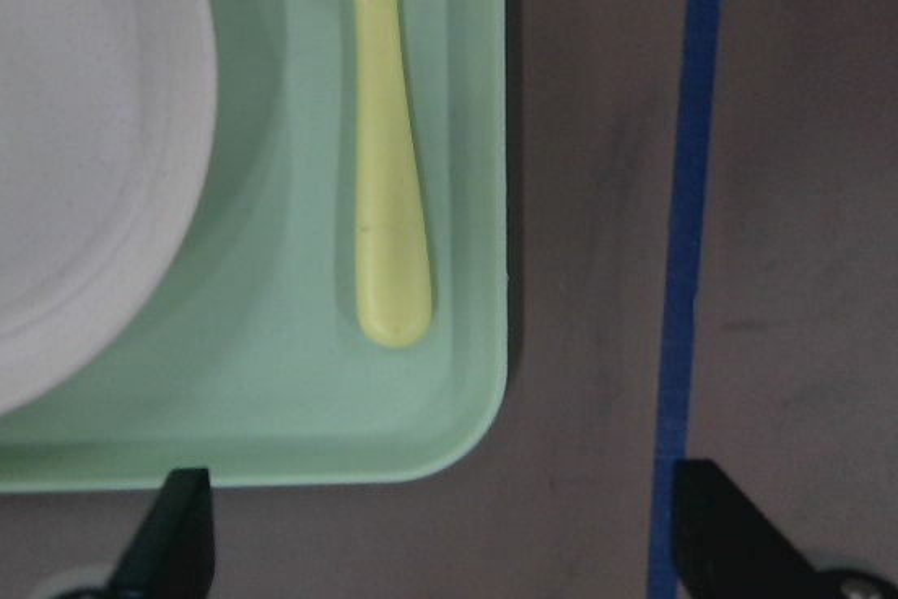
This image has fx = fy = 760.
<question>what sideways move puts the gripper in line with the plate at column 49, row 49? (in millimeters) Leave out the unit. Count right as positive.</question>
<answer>-107</answer>
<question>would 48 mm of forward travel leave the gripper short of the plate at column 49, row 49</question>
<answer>Yes</answer>
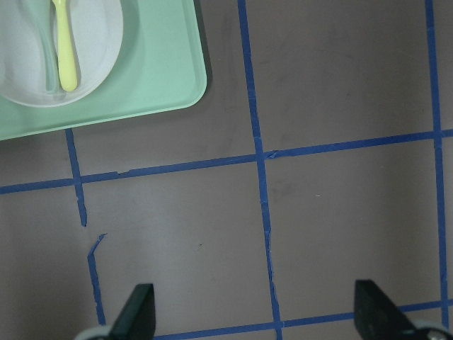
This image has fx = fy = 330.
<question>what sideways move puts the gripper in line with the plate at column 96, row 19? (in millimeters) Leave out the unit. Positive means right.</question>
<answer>-177</answer>
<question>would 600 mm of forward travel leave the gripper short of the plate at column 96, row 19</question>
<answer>No</answer>
